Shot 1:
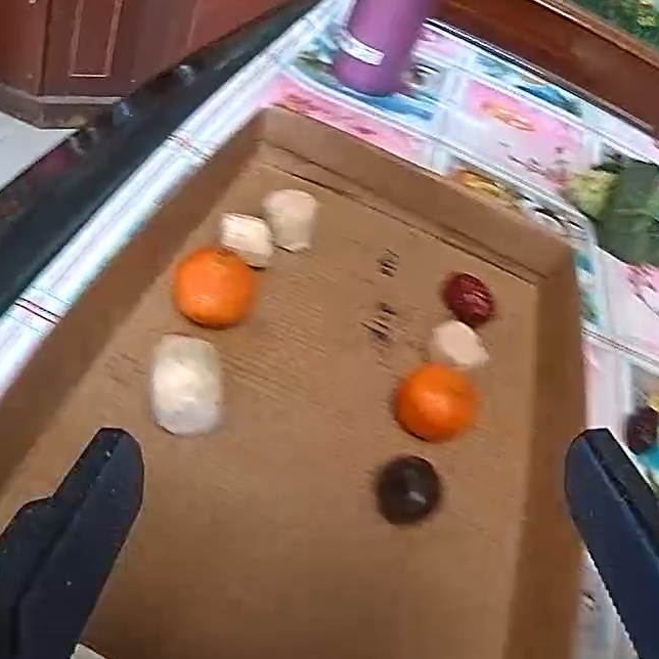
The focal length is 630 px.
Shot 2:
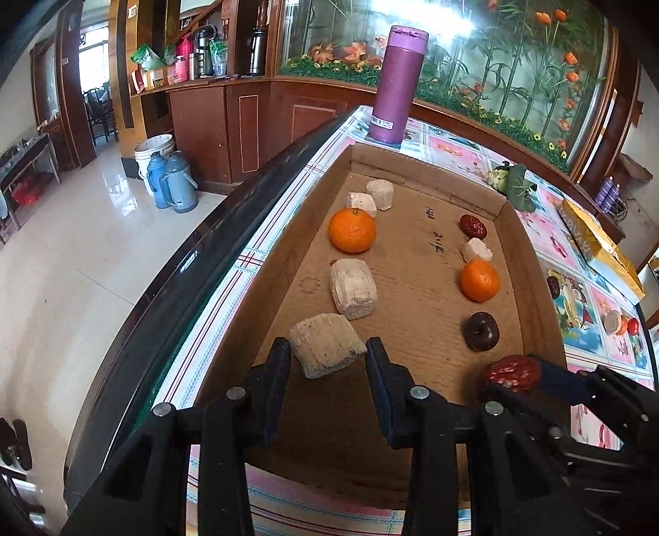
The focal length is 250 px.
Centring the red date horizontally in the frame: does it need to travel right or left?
left
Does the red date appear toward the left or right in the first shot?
right
